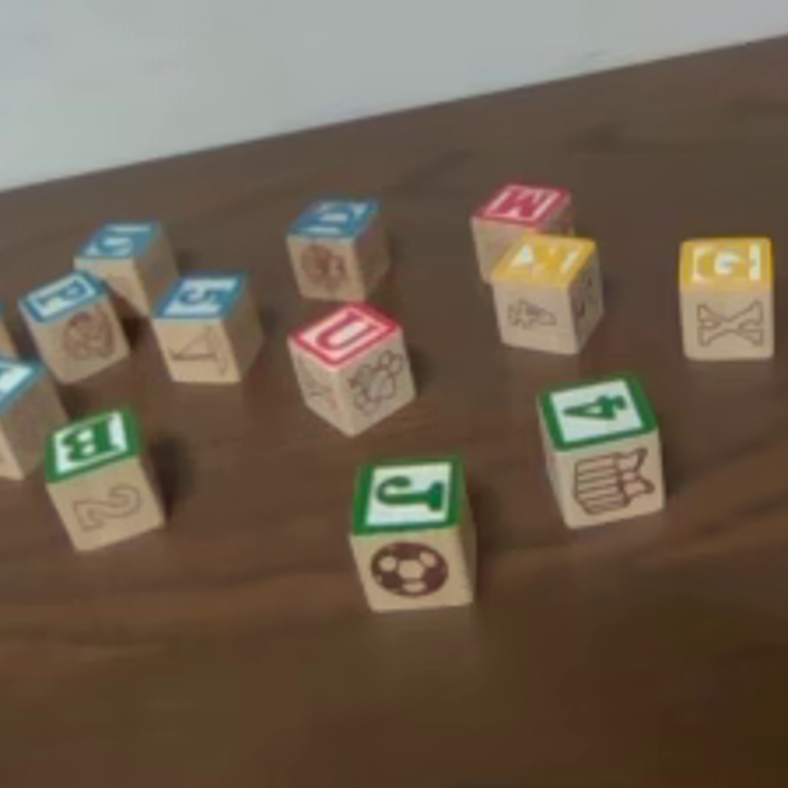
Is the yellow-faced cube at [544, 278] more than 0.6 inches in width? Yes.
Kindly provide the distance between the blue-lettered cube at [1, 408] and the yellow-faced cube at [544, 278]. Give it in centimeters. 19.3
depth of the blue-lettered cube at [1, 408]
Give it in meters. 0.393
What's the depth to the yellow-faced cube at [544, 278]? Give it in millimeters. 397
